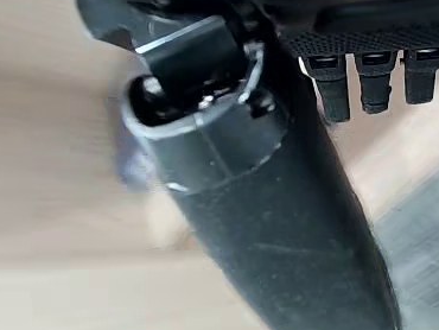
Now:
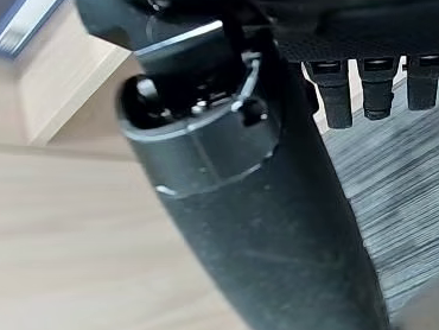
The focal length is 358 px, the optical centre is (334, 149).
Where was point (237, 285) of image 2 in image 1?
on the gripper
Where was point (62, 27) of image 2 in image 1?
hidden
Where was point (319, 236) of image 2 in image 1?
on the gripper
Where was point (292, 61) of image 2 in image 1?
on the gripper
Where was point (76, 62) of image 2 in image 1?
hidden
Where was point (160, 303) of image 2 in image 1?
out of view
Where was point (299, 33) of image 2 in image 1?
on the gripper
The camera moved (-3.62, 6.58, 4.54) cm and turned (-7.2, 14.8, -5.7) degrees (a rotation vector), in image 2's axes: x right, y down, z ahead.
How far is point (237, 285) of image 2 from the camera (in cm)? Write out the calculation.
Same point in image 1: it moves with the camera, so can't triangulate
Depth ≈ 7.3 cm
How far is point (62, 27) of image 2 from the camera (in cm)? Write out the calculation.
Same point in image 1: hidden, so can't triangulate
Depth ≈ 41.7 cm
